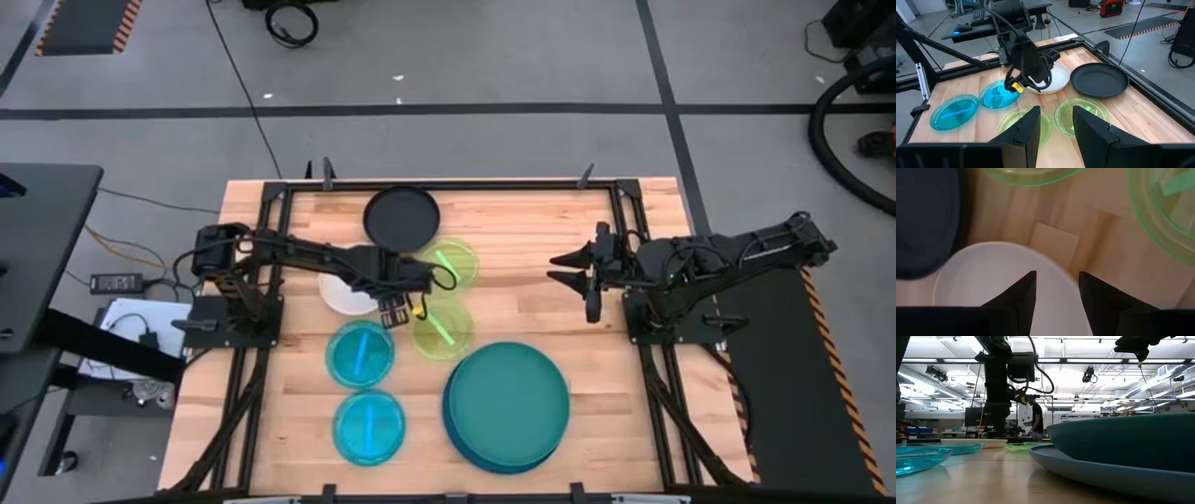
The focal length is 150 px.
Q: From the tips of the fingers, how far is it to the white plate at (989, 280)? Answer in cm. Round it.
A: 9
